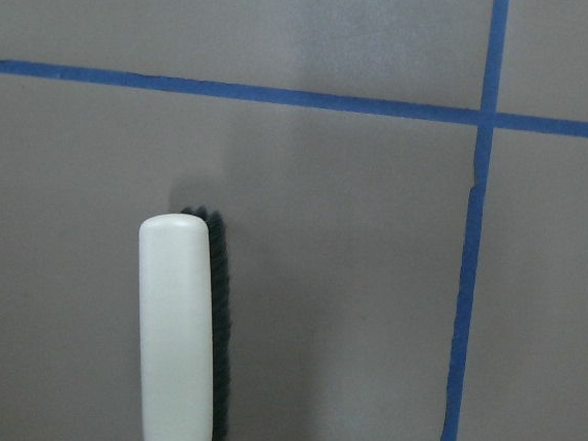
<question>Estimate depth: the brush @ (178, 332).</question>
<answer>27.6 cm.</answer>
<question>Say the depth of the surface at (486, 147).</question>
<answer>30.3 cm.</answer>
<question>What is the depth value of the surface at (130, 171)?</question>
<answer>32.2 cm.</answer>
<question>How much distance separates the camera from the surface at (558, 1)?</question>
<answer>30.1 cm.</answer>
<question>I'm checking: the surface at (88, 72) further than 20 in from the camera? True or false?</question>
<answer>False.</answer>
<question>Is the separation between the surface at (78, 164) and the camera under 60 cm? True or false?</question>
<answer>True.</answer>
